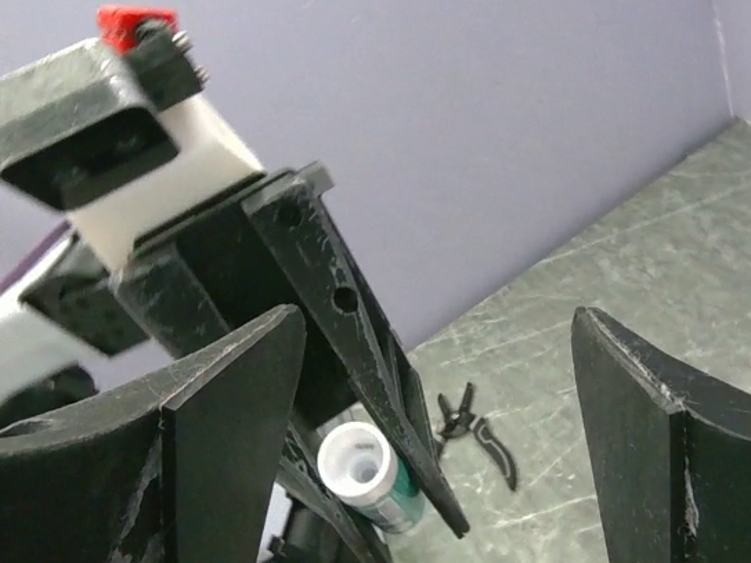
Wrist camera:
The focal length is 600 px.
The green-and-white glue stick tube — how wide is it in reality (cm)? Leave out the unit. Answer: 2.0
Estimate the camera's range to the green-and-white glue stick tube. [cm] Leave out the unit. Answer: 18.1
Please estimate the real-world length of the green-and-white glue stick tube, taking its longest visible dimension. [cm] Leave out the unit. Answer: 3.9
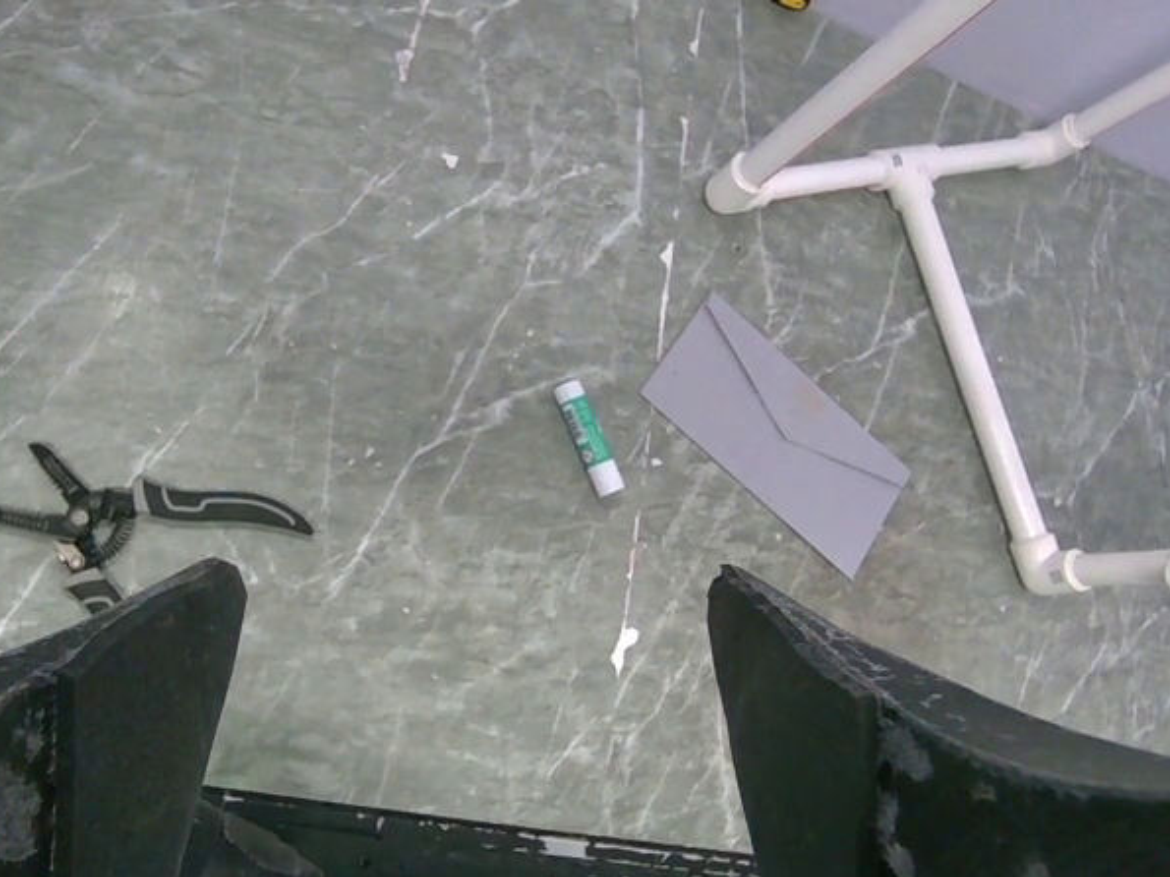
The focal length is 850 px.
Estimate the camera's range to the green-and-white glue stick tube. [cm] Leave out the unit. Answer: 58.6
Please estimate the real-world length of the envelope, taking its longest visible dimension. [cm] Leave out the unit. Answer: 21.9
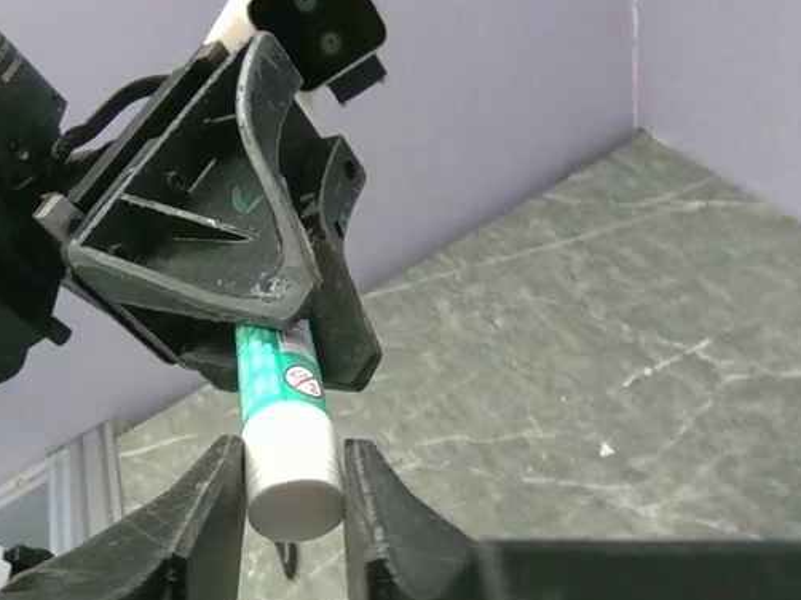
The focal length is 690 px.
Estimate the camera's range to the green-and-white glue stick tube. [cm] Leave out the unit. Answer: 13.0
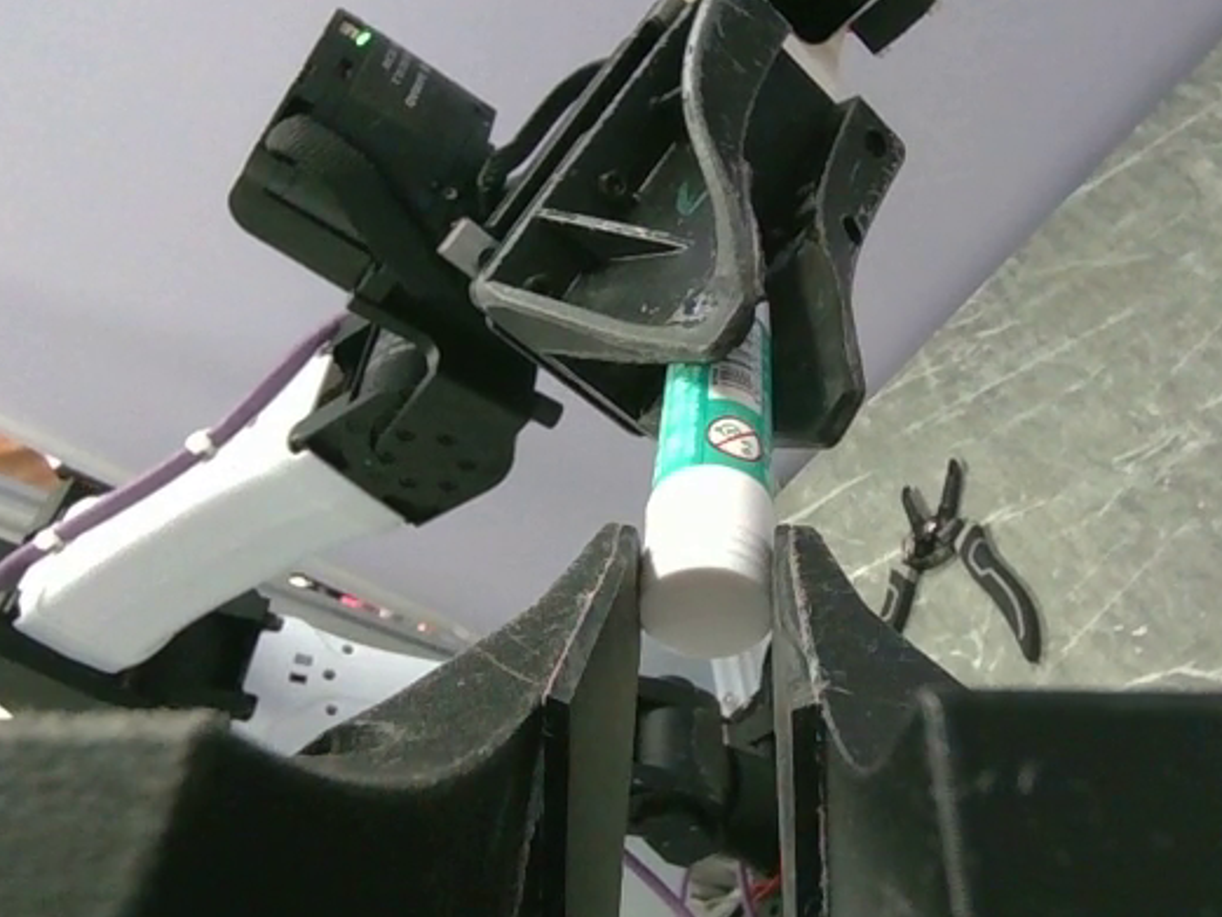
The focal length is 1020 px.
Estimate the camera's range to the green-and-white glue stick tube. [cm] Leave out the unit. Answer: 14.6
